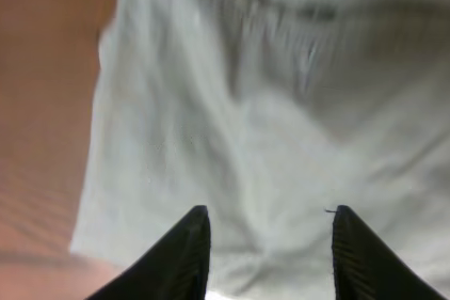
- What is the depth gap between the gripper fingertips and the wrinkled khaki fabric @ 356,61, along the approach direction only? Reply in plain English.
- Still 0.111 metres.
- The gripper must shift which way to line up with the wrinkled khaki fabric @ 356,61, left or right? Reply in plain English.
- Right, no doubt.
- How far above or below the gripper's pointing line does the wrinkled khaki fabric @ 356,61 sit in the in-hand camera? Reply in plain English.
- About 0.015 metres up.
